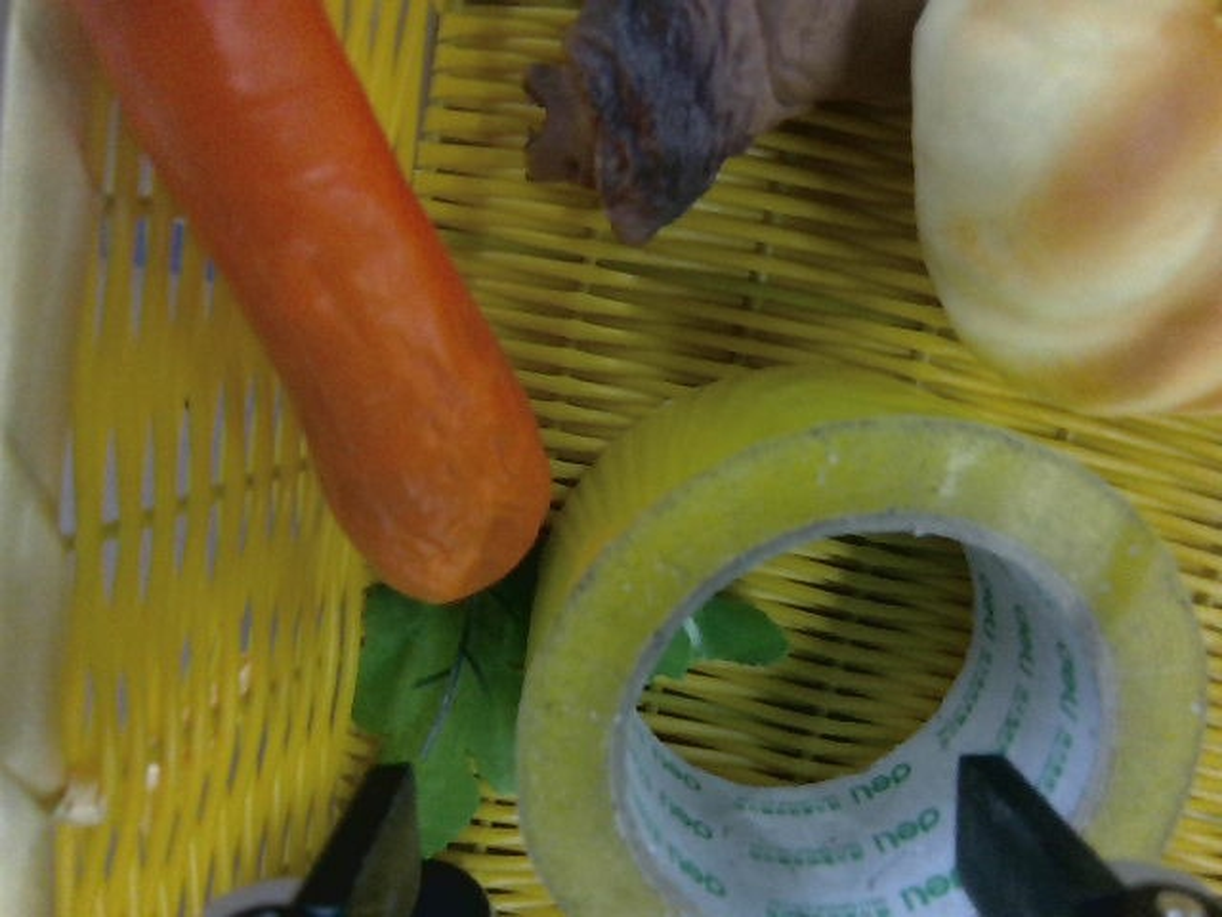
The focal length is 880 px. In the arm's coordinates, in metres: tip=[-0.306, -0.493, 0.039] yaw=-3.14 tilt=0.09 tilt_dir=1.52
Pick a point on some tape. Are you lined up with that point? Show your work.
Tape: pixel (1079, 682)
Spot straight below the gripper: (671, 698)
Gap right in the picture: about 0.066 m
Gap up in the picture: about 0.023 m
Picture right, in the arm's axes = (cos(yaw), sin(yaw)) = (cos(-3.14), sin(-3.14)) = (-1.000, -0.002)
Picture up, in the arm's axes = (-sin(yaw), cos(yaw)) = (0.002, -1.000)
Move = gap right * picture right + gap up * picture up = 0.066 * (-1.000, -0.002) + 0.023 * (0.002, -1.000) = (-0.066, -0.023) m
Goal = tip + move = (-0.306, -0.493) + (-0.066, -0.023) = (-0.372, -0.516) m
Distance to move = sqrt((-0.066)^2 + (-0.023)^2) = 0.070 m
Lined up (within 0.02 m)? 0.070 >= 0.02, so no
